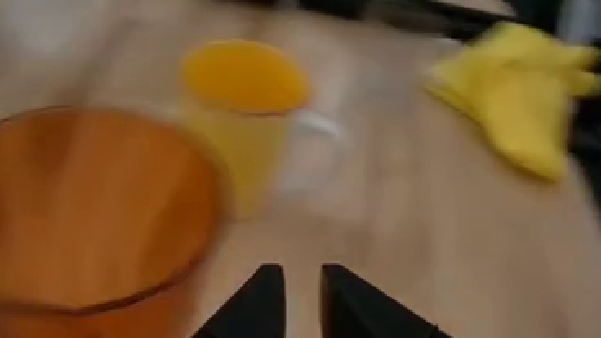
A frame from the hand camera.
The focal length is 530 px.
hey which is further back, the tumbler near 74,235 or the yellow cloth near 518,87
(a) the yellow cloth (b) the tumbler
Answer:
a
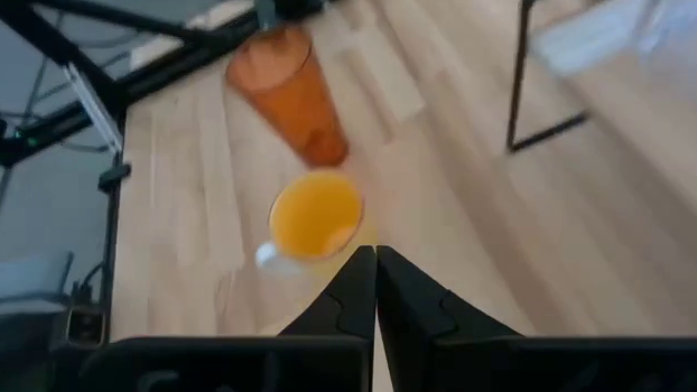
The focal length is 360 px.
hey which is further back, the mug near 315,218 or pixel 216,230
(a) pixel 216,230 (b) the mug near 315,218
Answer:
a
